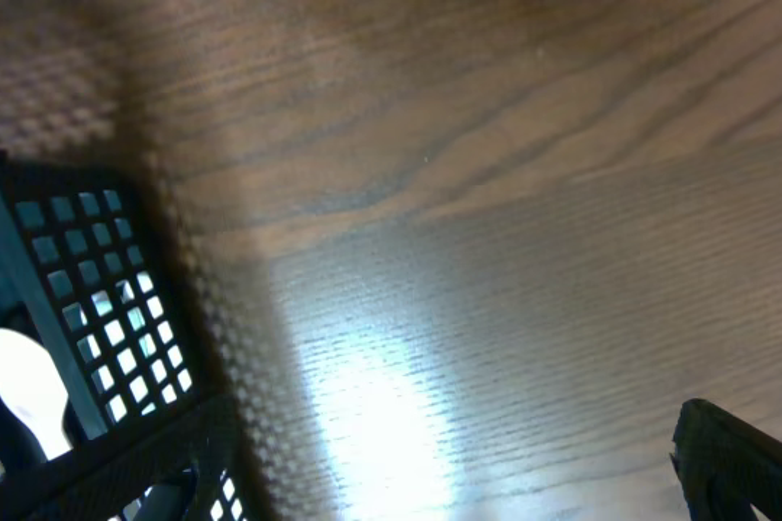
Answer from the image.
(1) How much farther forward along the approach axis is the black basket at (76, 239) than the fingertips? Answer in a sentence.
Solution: Counting only the direction the gripper points, the black basket at (76, 239) is ahead of the jaw tips by 85 millimeters.
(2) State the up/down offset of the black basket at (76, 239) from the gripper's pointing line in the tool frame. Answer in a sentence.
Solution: The up/down move of the end effector in its own frame that lines it up with the black basket at (76, 239) is 7 millimeters up.
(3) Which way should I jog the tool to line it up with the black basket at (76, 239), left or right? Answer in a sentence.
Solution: Measured against the claw, the black basket at (76, 239) lies left.
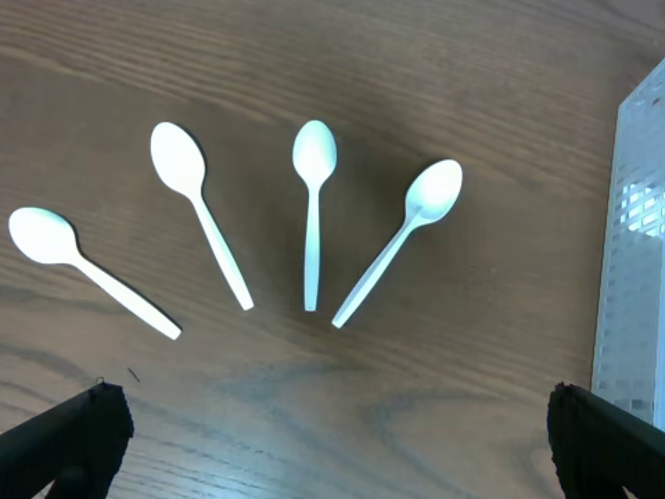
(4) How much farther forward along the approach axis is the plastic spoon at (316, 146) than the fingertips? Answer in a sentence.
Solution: Counting only the direction the gripper points, the plastic spoon at (316, 146) is ahead of the jaw tips by 311 millimeters.
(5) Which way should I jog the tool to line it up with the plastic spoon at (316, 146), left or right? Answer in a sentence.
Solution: Measured against the claw, the plastic spoon at (316, 146) lies left.
